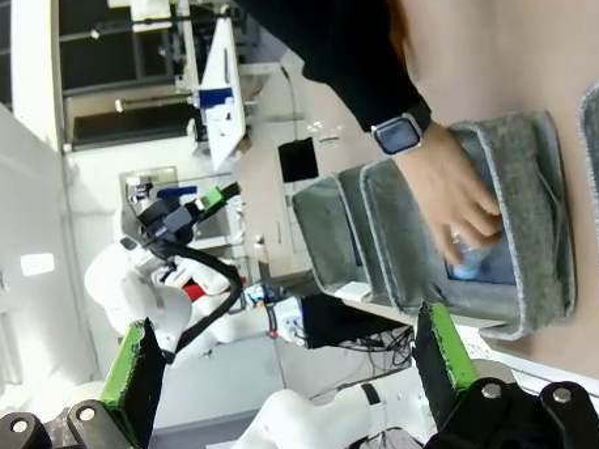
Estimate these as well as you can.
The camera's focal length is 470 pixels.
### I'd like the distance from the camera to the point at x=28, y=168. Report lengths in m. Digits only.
3.89

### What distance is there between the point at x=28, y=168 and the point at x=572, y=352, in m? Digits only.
4.47

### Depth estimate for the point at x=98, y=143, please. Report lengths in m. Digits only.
5.07

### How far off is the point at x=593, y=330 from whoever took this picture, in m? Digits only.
0.42

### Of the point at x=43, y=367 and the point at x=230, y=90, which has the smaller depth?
point at x=230, y=90

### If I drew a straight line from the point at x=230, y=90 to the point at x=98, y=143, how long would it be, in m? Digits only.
3.66

